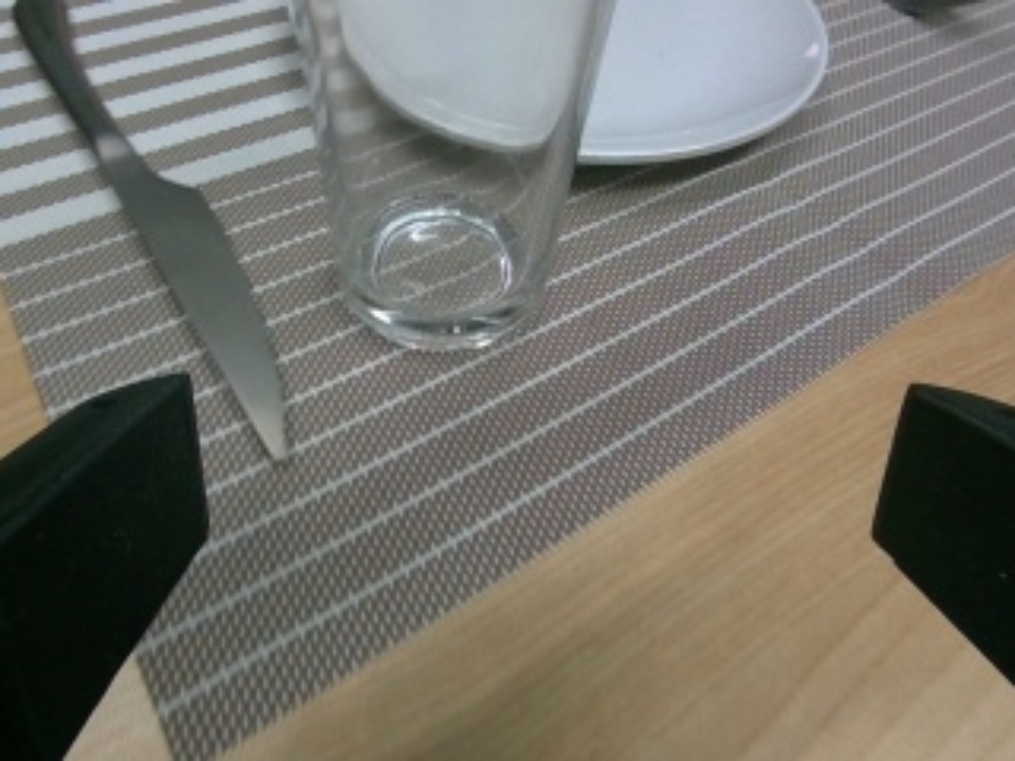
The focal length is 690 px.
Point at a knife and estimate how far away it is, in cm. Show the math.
Location: (182, 236)
Endpoints: (141, 234), (201, 198)
Apparent span = √((201 - 141)² + (234 - 198)²) = 70 px
Actual span ≈ 2.0 cm
Distance from the camera = focal length · actual span / apparent span = 690 · 2.0 / 70 = 19.7 cm
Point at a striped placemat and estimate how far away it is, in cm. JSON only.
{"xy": [750, 258], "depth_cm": 20.8}
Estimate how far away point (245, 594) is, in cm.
14.1
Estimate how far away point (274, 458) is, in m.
0.157
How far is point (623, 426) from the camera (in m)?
0.170
